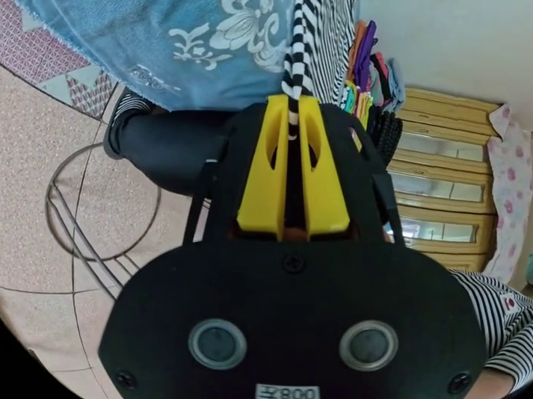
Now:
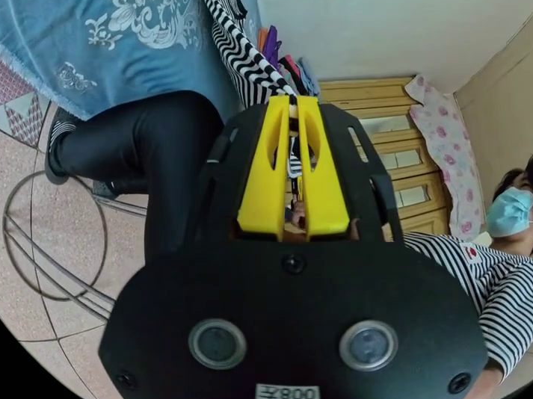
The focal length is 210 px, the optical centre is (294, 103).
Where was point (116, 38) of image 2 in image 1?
[220, 58]
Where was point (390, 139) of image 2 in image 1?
[457, 167]
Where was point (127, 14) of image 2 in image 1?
[245, 26]
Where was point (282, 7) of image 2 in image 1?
[386, 3]
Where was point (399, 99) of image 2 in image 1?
[480, 127]
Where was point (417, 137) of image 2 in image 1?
[486, 173]
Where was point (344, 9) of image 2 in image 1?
[450, 18]
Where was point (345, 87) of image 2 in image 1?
[429, 99]
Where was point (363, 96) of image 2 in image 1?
[445, 113]
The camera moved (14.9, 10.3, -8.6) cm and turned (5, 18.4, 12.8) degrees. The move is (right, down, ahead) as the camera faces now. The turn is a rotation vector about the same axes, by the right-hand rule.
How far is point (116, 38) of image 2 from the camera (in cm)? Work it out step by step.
In image 1: (220, 58)
Lens distortion: too large to triangulate
Depth by eye ≈ 26.5 cm
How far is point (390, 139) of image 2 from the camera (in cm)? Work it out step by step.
In image 1: (457, 167)
Lens distortion: too large to triangulate
Depth by eye ≈ 250.1 cm
